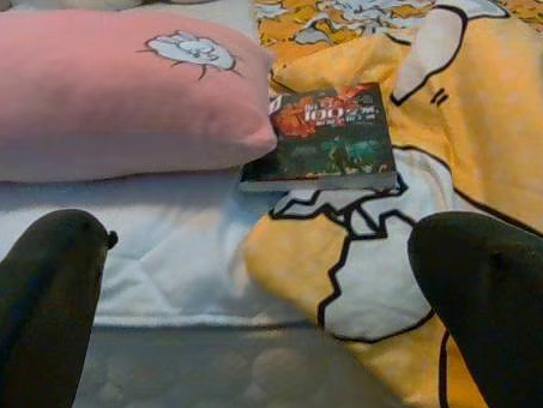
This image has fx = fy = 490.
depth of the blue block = not in frame
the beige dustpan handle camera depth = not in frame
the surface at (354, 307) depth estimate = 38 cm
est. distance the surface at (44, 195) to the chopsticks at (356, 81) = no chopsticks in view
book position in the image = (332, 135)
